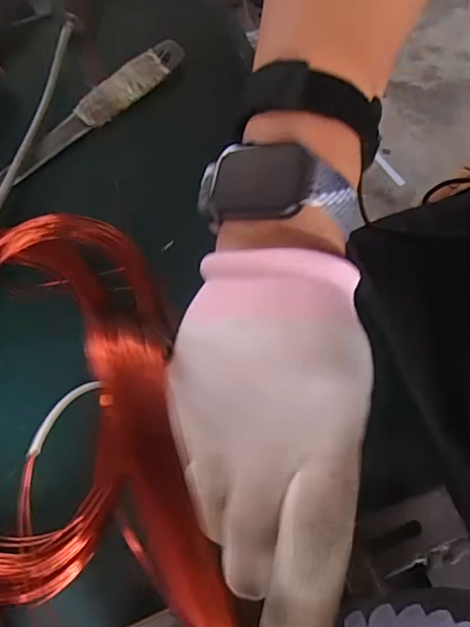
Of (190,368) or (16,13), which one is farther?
(16,13)

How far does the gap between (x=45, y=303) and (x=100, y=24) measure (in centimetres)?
19.3

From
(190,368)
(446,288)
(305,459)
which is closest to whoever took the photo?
(305,459)

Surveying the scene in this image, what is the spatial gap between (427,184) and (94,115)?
1067mm

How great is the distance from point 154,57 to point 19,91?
0.332 ft

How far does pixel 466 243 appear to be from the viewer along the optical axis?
17.47 inches

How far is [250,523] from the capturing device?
175 millimetres

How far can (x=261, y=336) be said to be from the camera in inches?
7.37

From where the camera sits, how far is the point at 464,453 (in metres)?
0.46

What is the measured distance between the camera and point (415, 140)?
1.25 meters

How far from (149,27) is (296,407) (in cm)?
30.9

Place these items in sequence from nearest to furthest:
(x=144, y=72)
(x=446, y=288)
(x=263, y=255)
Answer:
(x=263, y=255) → (x=144, y=72) → (x=446, y=288)

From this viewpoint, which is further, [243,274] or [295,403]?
[243,274]

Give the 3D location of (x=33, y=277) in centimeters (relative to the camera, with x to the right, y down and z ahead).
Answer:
(-12.5, -2.2, 31.4)

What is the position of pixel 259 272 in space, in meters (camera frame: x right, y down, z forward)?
(0.010, -0.016, 0.213)

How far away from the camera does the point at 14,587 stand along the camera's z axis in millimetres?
266

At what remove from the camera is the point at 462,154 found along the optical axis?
1.26 metres

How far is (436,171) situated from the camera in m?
1.25

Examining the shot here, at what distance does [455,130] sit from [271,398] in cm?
130.2

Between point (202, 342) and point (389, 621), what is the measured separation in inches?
5.07

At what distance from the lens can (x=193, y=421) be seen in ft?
0.63

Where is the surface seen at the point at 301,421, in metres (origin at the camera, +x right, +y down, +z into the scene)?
(0.022, 0.036, 0.168)

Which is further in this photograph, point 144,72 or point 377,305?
point 377,305
